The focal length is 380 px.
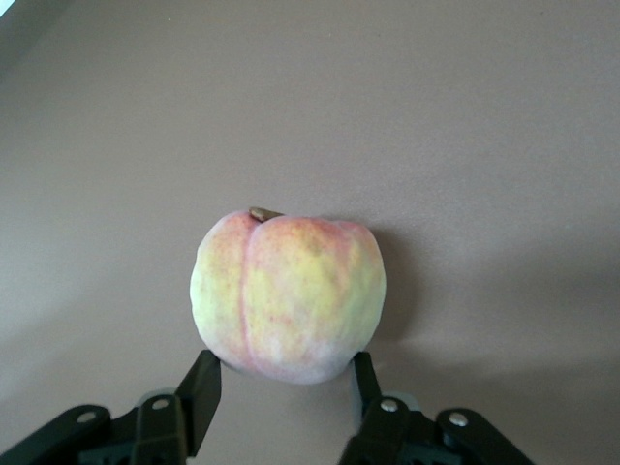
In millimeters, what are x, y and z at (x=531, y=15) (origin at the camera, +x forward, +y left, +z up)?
(157, -93, 93)

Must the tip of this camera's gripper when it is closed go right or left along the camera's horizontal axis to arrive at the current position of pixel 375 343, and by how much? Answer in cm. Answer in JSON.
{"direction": "right", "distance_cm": 4.1}

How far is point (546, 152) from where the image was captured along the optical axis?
15.1 centimetres

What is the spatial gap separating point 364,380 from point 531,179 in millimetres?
105

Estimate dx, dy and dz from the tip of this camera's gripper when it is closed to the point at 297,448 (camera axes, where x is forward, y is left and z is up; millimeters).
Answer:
(28, -3, -50)

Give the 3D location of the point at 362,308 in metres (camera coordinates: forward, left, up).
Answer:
(0.135, -0.018, -0.027)

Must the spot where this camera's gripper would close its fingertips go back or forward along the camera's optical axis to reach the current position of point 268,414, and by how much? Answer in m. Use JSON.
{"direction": "forward", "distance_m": 0.036}

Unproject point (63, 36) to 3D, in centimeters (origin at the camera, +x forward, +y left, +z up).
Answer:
(29.7, 19.9, 15.8)

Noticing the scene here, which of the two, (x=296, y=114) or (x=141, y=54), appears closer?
(x=296, y=114)

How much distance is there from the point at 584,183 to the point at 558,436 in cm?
9.9

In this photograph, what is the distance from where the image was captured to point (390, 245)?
177 millimetres

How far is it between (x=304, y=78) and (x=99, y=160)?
0.17 meters

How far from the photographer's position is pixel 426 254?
6.67 inches

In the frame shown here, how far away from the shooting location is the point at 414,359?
16.9cm

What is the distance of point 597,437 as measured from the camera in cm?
13.9

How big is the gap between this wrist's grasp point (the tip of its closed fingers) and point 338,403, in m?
0.04

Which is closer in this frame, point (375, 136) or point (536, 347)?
point (536, 347)

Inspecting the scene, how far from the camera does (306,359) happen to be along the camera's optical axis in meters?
0.13

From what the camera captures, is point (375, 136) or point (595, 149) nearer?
point (595, 149)

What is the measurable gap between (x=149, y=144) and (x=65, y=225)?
101 millimetres

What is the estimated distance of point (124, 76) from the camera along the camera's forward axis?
264 millimetres

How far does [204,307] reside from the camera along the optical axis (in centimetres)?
13.6

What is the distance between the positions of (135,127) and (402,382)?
231 mm

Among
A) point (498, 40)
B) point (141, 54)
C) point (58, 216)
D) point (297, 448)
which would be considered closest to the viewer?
point (498, 40)

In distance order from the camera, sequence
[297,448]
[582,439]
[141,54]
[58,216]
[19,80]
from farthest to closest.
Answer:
[19,80]
[58,216]
[141,54]
[297,448]
[582,439]

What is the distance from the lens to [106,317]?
25.7 cm

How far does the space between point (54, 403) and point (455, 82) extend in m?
0.34
